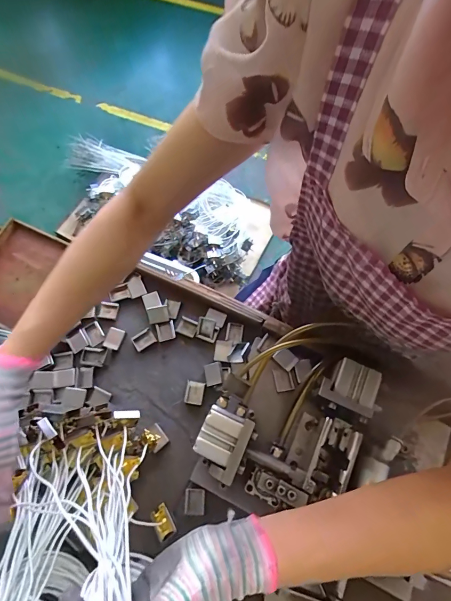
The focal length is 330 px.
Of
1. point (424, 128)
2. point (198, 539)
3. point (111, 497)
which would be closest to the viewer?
point (424, 128)

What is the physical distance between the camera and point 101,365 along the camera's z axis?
20.04 inches

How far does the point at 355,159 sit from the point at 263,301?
1.222 ft

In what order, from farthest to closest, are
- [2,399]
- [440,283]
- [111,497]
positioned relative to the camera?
1. [111,497]
2. [2,399]
3. [440,283]

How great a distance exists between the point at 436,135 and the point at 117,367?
0.479m

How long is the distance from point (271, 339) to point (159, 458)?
0.767 ft

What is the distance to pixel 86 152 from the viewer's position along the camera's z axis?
1486 mm

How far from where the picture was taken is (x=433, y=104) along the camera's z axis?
174mm

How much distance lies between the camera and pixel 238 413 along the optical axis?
16.82 inches

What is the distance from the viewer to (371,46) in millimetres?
197

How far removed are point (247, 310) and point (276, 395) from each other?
134 millimetres

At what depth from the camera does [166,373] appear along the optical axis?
1.711 ft

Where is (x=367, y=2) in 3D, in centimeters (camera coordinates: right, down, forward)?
(8.0, -16.8, 18.9)

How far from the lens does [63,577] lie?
14.97 inches

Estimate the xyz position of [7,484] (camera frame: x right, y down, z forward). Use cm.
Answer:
(-19.8, 16.7, 30.4)

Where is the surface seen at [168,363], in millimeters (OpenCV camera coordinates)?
(-90, 99, 525)

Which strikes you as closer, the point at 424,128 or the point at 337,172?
the point at 424,128

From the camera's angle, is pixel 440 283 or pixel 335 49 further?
pixel 440 283

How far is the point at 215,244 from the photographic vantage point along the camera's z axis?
1.088m

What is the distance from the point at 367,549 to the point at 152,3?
295.4 cm

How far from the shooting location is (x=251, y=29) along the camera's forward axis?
0.220 metres

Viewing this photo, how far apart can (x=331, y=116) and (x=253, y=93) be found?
0.060 metres

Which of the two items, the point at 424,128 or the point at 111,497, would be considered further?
the point at 111,497
